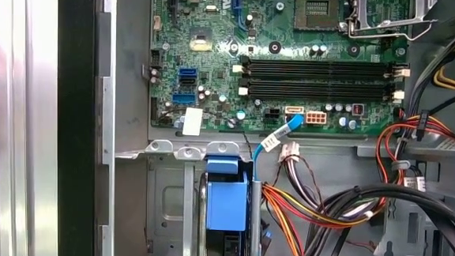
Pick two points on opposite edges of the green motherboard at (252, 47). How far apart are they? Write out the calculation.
Real size ≈ 24.4 cm
Edge pixels: (151, 46), (406, 50)
Apparent size = sqrt((406 - 151)^2 + (50 - 46)^2) = 255 px
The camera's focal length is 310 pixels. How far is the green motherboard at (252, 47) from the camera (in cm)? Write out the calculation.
Depth = focal length * real size / apparent size = 310 * 24.4 / 255 = 29.7 cm
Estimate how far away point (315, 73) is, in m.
0.295
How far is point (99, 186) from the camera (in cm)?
16.1
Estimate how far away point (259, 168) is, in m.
0.317
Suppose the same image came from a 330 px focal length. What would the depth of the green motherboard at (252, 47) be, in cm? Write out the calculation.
Depth = focal length * real size / apparent size = 330 * 24.4 / 255 = 31.6 cm
